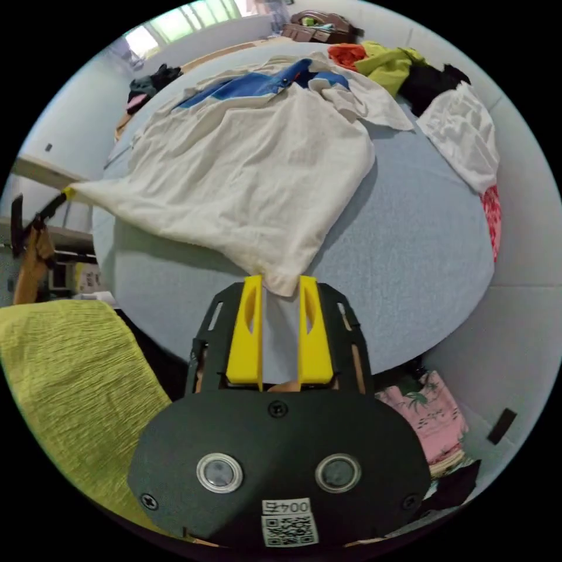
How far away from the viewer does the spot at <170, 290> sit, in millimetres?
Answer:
335 millimetres
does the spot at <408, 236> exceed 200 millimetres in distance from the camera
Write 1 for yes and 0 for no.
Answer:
1
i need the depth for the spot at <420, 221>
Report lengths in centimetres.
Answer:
27.7 centimetres
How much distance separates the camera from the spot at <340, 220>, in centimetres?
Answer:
29.6 centimetres
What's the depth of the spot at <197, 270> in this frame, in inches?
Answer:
12.8 inches
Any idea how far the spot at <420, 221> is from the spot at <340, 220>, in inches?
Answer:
8.1 inches
